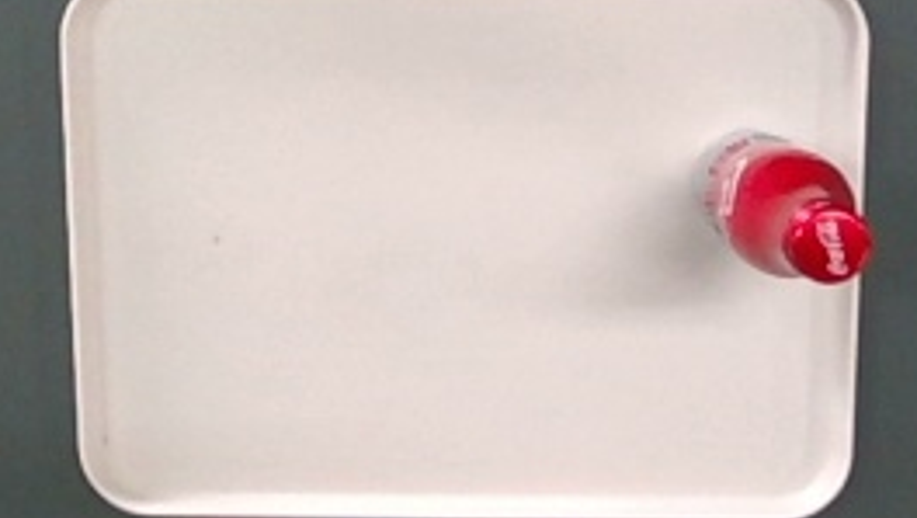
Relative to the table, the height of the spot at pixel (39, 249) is 0 cm.
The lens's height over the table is 65 cm.
